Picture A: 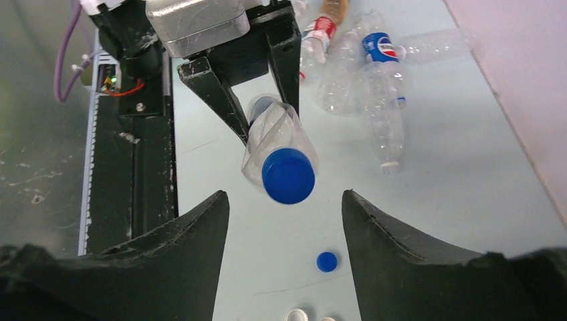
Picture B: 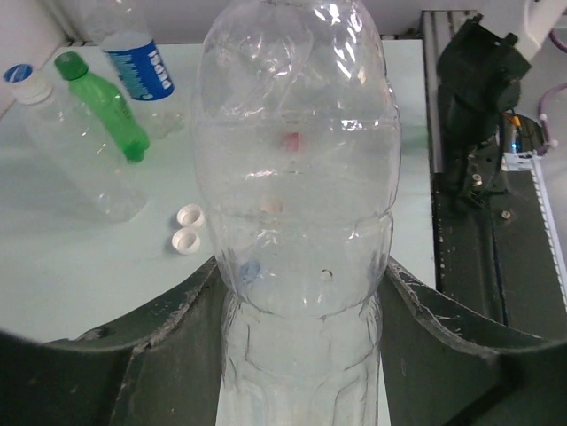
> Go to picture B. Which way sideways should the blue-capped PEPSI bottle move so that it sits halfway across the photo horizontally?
right
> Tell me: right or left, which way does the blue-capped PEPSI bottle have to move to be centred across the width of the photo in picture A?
left
